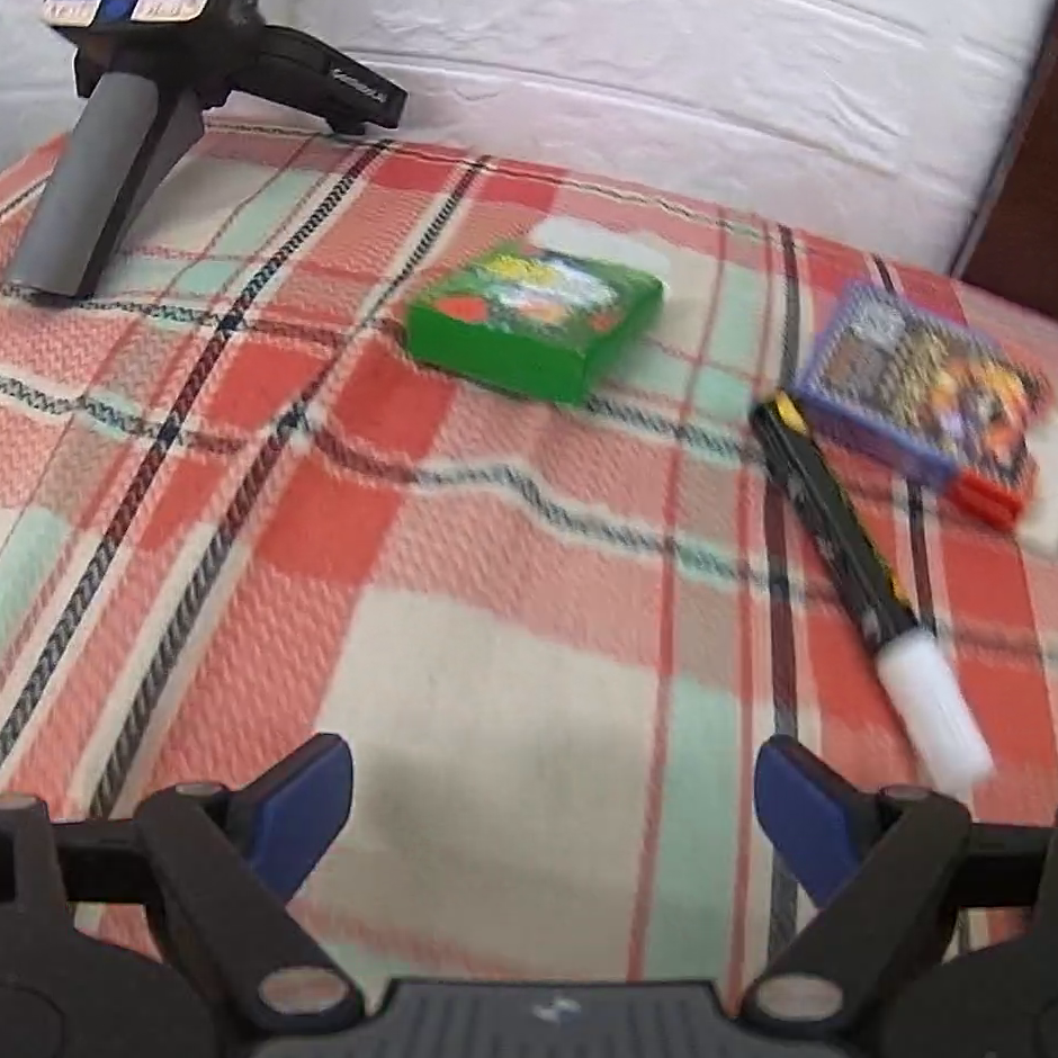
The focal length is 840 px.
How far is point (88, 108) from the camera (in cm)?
25.4
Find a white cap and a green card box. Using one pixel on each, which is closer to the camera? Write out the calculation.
White cap: pixel (937, 711), depth ≈ 19.3 cm
Green card box: pixel (536, 320), depth ≈ 24.0 cm
Compare the depths: 19.3 < 24.0
Answer: white cap
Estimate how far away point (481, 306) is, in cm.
24.6
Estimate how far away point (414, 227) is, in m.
0.317
